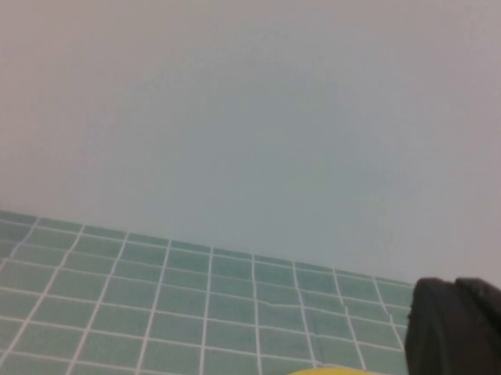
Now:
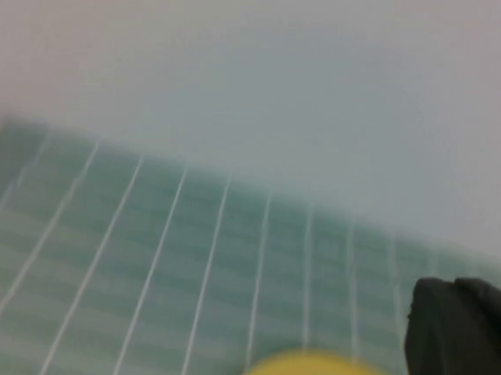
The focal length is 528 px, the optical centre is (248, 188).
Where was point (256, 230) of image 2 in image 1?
[246, 282]
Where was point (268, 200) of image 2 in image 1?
[253, 261]
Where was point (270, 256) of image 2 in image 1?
[264, 301]
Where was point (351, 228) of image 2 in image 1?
[335, 278]
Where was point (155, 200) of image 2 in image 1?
[145, 265]
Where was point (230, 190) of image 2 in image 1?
[215, 255]
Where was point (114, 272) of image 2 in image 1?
[113, 319]
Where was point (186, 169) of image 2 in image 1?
[171, 242]
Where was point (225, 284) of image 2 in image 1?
[225, 323]
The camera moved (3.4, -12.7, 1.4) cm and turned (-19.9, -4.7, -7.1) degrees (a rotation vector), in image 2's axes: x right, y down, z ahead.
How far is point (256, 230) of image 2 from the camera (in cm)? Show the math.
In image 1: (246, 282)
Lens distortion: small
With the camera's turn undone = (246, 282) rotated by (19.9, 4.7, 7.1) degrees = (290, 99)
Shift in y = 99 - 230 = -131 px
Pixels from centre = 99 - 188 = -89 px
Depth = (focal length · move down - pixels from centre · move ahead) / shift = (528 · (-12.7) - (-89) · 1.4) / (-131) = (-6705.6 - (-124.6)) / (-131) = -6581 / (-131) = 50.2 cm
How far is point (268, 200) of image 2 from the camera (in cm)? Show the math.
In image 1: (253, 261)
Lens distortion: small
With the camera's turn undone = (253, 261) rotated by (19.9, 4.7, 7.1) degrees = (299, 79)
Shift in y = 79 - 200 = -121 px
Pixels from centre = 79 - 188 = -109 px
Depth = (focal length · move down - pixels from centre · move ahead) / shift = (528 · (-12.7) - (-109) · 1.4) / (-121) = (-6705.6 - (-152.6)) / (-121) = -6553 / (-121) = 54.2 cm
